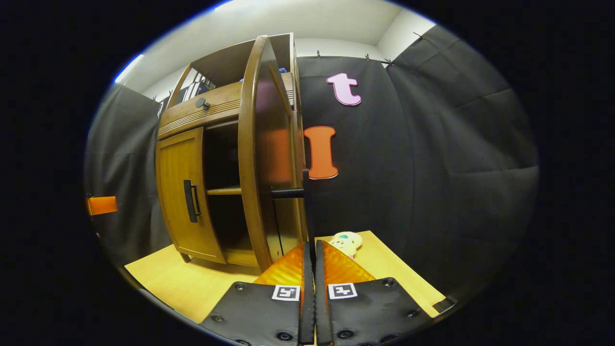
Which one is closer up, the surface at (204, 186) or the surface at (227, 149)? Answer in JSON. -> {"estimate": "surface at (204, 186)"}
Along the viewing direction, how far away is the surface at (317, 196) (cm)? Answer in JSON. -> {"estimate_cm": 90}
Say whether the surface at (228, 134) is located less than 100 cm from the camera that shot this. Answer in JSON. -> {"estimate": true}
How do the surface at (199, 268) and the surface at (384, 86) compare, which is closer to the camera? Answer in JSON. -> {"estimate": "surface at (199, 268)"}
Find the distance between the surface at (190, 180) and the camera. (in cm) Answer in JSON. -> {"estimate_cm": 39}
